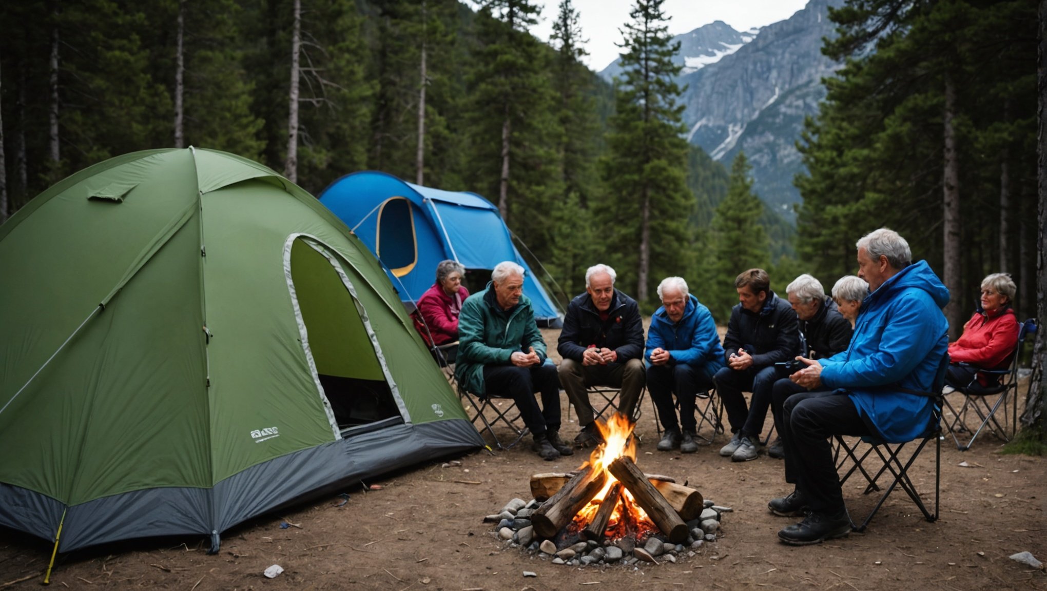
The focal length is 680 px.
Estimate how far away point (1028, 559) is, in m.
3.057
